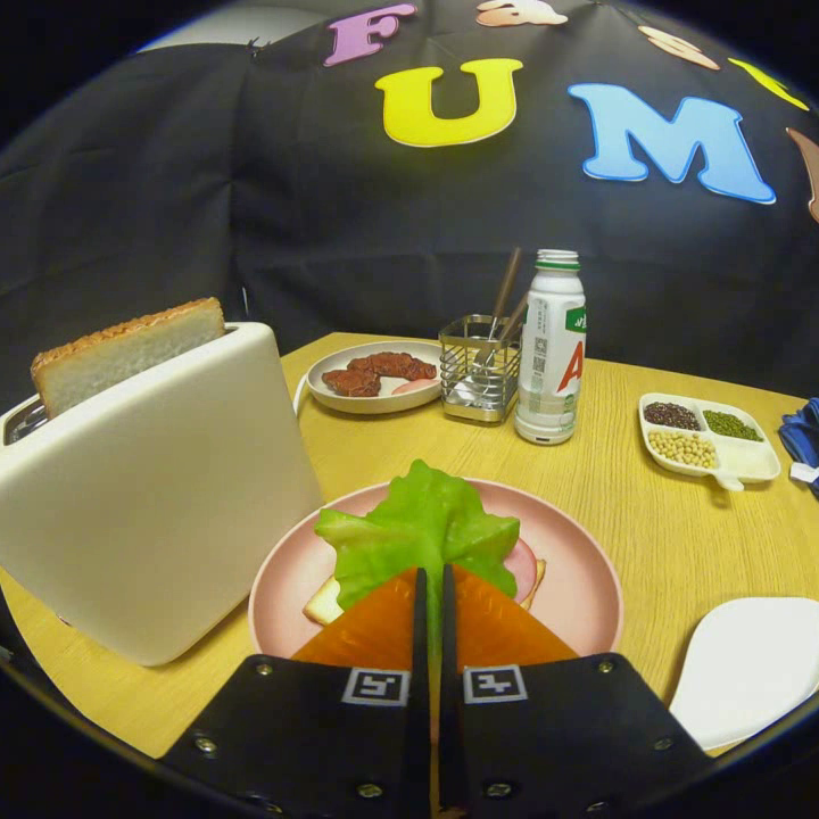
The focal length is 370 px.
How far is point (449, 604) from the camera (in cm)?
10.8
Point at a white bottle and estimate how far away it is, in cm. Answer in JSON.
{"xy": [552, 353], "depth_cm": 30.9}
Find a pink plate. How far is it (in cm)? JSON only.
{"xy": [581, 569], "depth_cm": 19.9}
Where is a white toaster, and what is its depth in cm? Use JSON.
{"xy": [154, 501], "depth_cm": 13.5}
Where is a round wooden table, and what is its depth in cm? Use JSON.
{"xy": [677, 535], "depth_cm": 23.7}
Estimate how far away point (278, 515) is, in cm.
21.6
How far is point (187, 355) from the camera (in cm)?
15.0
